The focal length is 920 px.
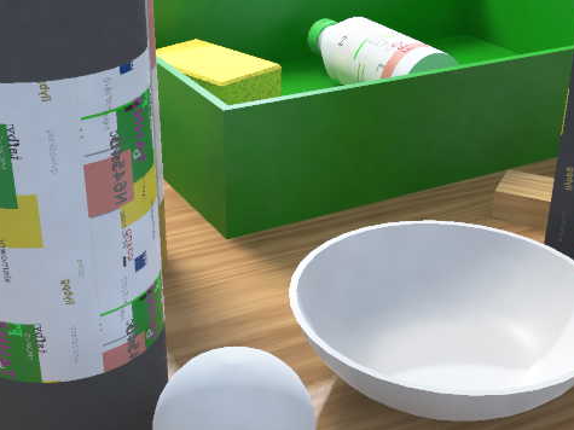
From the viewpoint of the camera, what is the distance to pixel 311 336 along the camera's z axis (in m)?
0.355

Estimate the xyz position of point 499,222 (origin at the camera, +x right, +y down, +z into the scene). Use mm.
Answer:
(122, 5, 525)

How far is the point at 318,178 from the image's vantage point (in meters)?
0.518

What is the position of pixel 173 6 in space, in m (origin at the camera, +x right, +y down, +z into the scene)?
(-0.087, -0.160, 0.709)

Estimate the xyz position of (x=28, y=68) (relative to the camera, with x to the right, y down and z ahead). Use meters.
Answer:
(-0.076, -0.043, 0.275)

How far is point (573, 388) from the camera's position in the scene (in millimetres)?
388

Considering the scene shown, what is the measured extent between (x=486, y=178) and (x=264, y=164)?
162 millimetres

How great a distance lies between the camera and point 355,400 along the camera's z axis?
381 mm

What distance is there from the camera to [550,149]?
60.5 centimetres

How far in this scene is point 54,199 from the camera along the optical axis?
0.295 meters

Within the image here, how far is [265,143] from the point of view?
491mm

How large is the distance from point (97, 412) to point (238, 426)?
68 millimetres

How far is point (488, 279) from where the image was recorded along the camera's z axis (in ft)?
1.422

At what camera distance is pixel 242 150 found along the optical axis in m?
0.485

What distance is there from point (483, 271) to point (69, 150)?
22.3cm
